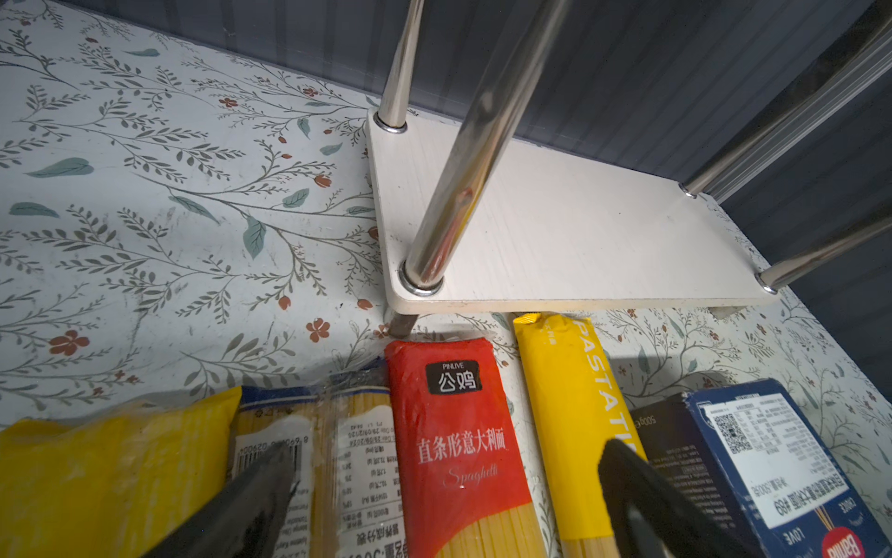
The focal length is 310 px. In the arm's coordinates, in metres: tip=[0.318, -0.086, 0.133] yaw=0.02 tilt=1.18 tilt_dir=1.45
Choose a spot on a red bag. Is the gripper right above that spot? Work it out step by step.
Red bag: pixel (453, 435)
Where the gripper would land: (384, 500)
Offset right in the image ≈ 0.038 m
Offset up in the image ≈ 0.032 m
Image right, in the arm's axes = (cos(yaw), sin(yaw)) = (cos(0.02), sin(0.02)) = (1.000, 0.020)
Image up, in the arm's axes = (-sin(yaw), cos(yaw)) = (-0.020, 1.000)
Move = offset right × image right + offset up × image up = 0.038 × (1.000, 0.020) + 0.032 × (-0.020, 1.000) = (0.037, 0.033) m
Target = tip + move = (0.318, -0.086) + (0.037, 0.033) = (0.355, -0.053) m
Length of the move = √(0.037² + 0.033²) = 0.050 m
Lined up (within 0.02 m)? 0.050 ≥ 0.02, so no
